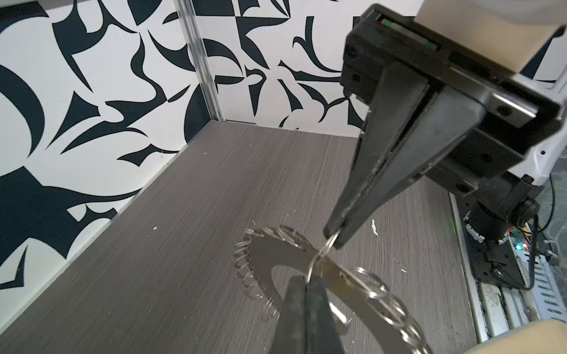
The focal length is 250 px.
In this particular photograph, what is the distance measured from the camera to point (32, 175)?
0.48 metres

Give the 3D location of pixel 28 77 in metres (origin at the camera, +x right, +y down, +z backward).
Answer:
(-0.434, -0.161, -0.450)

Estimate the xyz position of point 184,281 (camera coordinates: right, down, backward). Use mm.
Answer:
(-171, 170, -477)

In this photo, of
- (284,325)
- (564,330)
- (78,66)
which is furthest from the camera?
(78,66)

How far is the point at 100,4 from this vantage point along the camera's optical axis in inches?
20.39

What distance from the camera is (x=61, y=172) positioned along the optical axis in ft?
1.72

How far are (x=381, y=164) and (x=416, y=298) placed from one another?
38.7 cm

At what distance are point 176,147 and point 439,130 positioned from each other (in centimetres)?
78.4

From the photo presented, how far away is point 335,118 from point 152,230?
0.56 m

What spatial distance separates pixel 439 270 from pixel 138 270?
1.769ft

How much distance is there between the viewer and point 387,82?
4.19 inches

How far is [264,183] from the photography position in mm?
623

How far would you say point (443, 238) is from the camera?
0.46 meters

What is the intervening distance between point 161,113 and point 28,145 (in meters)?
0.29

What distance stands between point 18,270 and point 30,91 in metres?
0.29

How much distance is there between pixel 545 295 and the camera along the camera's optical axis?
1.216 feet

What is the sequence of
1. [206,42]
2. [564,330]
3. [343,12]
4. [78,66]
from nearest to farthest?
1. [564,330]
2. [78,66]
3. [343,12]
4. [206,42]

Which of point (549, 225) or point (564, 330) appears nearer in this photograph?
point (564, 330)

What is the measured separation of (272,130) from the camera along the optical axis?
2.557 ft

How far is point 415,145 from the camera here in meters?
0.10

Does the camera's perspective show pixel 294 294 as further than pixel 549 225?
No

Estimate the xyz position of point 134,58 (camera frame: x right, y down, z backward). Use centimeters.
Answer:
(-35.7, -27.2, -61.1)

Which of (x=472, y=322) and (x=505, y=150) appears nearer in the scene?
(x=505, y=150)
